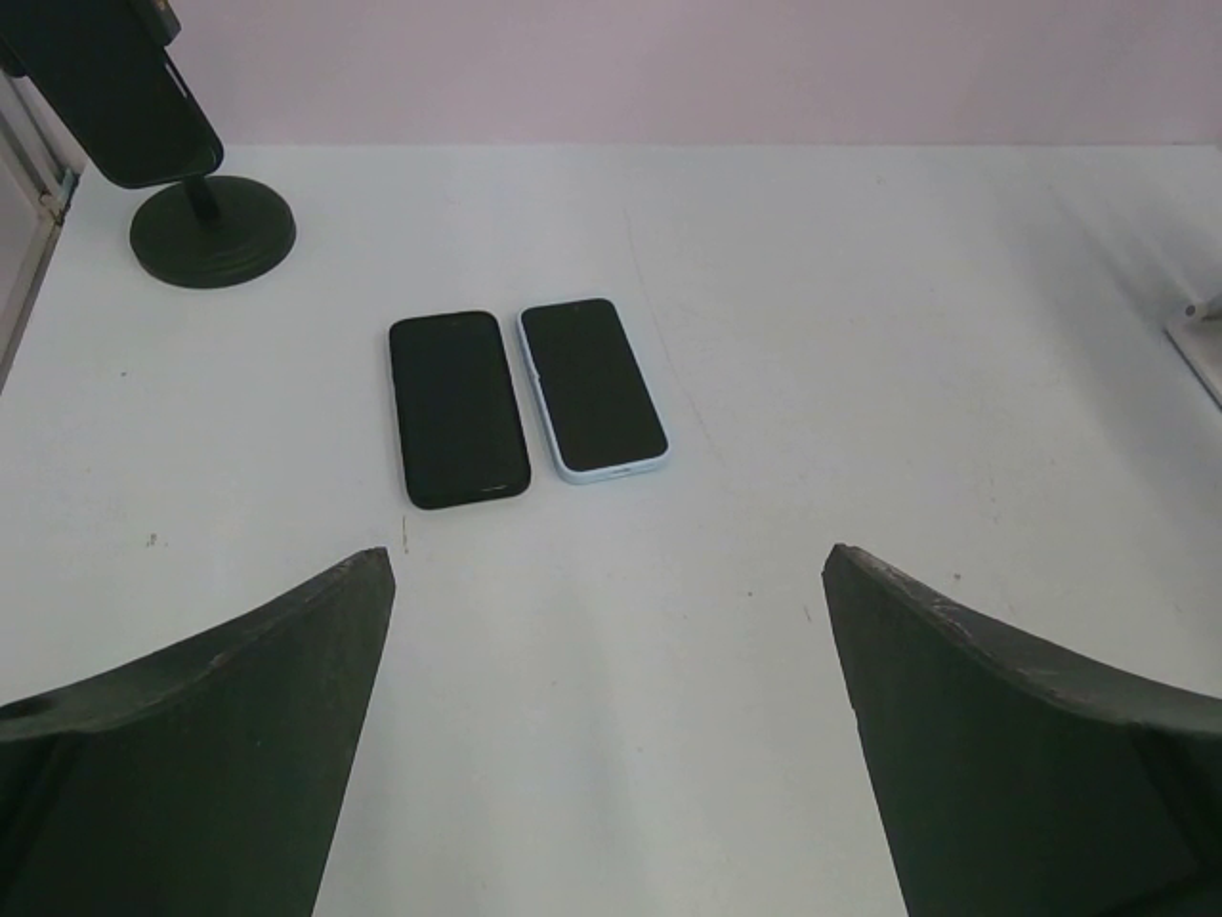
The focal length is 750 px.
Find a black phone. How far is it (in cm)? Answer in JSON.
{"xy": [461, 409], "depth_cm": 47.8}
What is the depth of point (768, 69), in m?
0.64
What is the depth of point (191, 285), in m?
0.52
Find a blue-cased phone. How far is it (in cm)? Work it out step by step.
Position in the image: (594, 386)
Endpoints: (540, 403), (640, 374)
Span in the image = sqrt((640 - 540)^2 + (403 - 374)^2) = 104 px
Real span: about 7.3 cm
Distance from the camera = focal length * real span / span in the image = 750 * 7.3 / 104 = 52.6 cm
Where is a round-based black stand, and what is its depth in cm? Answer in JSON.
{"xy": [207, 230], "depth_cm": 53.4}
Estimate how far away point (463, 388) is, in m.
0.49
